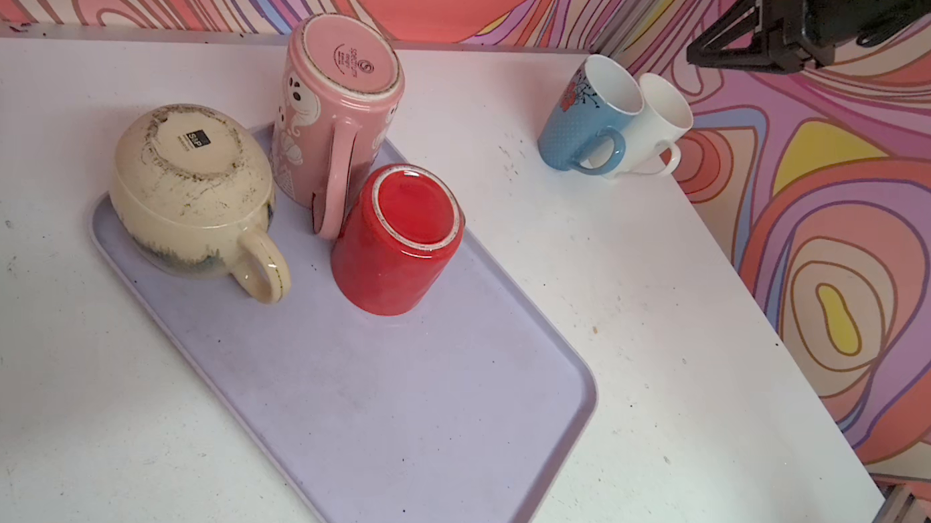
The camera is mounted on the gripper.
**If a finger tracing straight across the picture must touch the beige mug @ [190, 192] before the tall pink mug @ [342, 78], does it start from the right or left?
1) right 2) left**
2)

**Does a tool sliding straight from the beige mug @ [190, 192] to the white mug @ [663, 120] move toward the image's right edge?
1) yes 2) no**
1)

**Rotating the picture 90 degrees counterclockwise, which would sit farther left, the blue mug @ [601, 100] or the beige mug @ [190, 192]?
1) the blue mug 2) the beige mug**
1)

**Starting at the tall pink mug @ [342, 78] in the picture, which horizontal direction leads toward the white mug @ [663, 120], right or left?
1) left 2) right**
2)

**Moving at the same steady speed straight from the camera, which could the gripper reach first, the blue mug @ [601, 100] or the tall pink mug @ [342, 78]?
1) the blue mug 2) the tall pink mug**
2)

